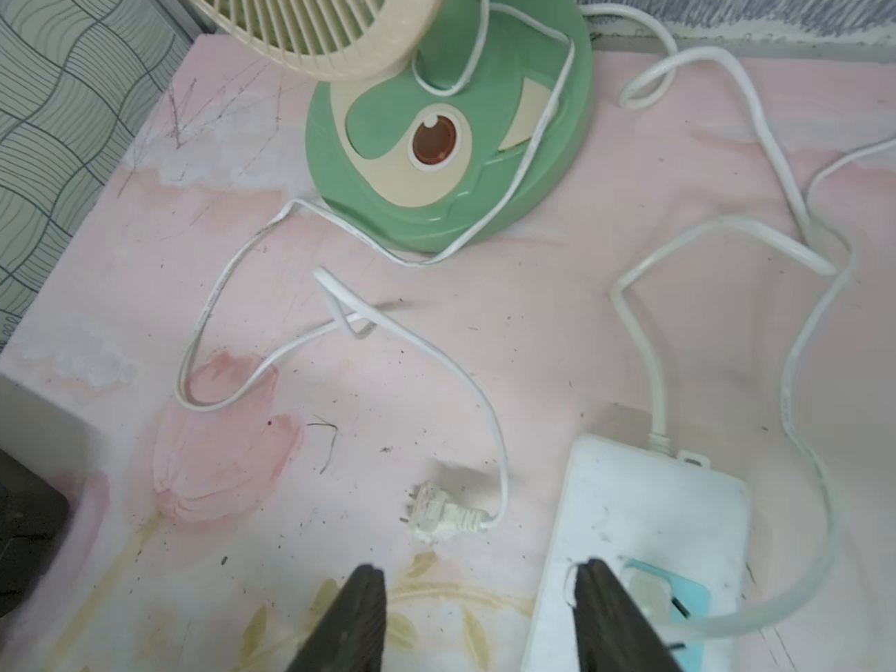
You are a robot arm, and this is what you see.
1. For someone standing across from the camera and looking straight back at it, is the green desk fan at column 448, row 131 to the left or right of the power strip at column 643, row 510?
right
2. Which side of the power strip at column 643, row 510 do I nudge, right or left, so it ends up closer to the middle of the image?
right
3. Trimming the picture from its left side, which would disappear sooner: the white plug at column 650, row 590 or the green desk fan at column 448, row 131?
the green desk fan
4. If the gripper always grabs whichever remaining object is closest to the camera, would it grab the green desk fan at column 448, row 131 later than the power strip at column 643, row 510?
yes
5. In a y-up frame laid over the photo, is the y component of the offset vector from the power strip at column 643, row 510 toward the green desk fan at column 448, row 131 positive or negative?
positive
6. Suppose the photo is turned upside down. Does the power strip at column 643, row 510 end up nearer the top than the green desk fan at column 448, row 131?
yes
